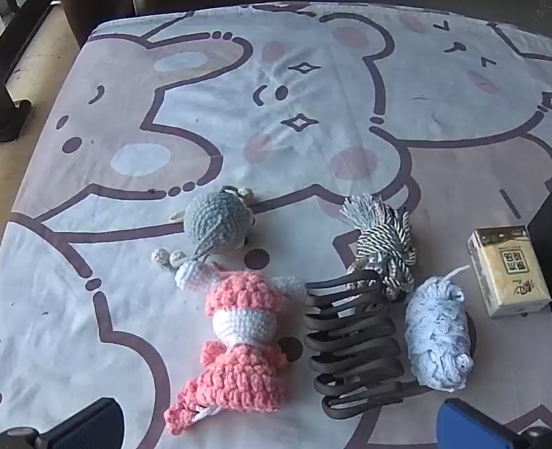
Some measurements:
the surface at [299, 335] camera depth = 36.3 cm
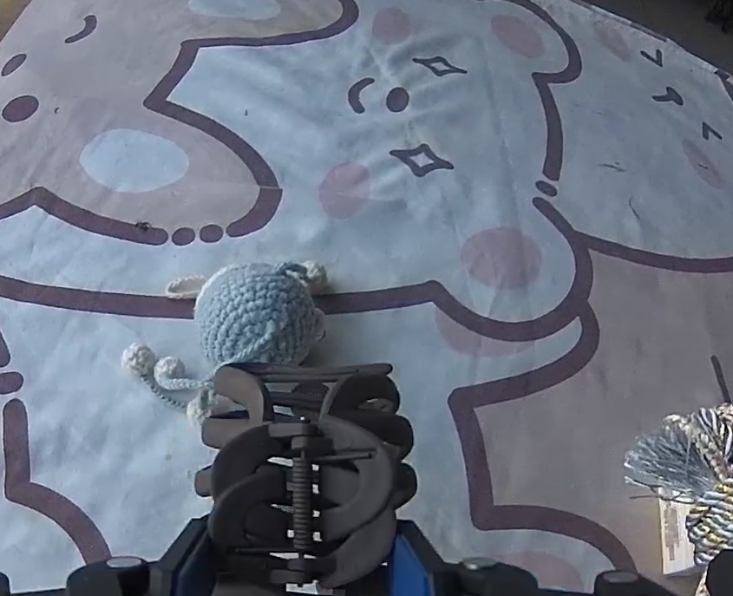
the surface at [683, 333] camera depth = 37.1 cm
